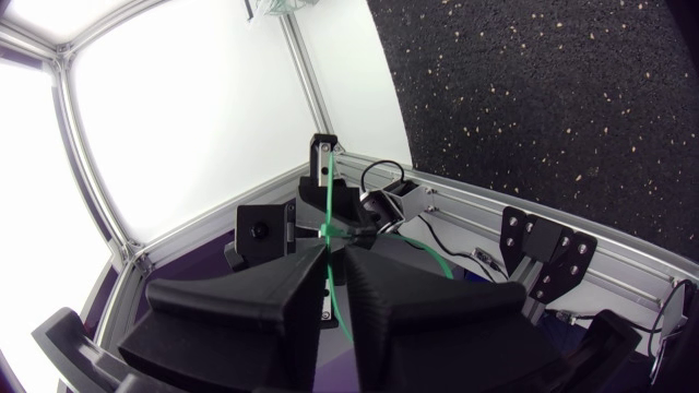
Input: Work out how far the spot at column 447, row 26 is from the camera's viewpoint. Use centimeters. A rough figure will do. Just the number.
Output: 27
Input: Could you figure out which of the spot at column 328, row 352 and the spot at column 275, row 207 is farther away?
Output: spot at column 328, row 352
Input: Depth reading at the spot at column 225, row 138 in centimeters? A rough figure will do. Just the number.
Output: 67
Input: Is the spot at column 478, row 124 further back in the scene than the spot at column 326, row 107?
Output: No
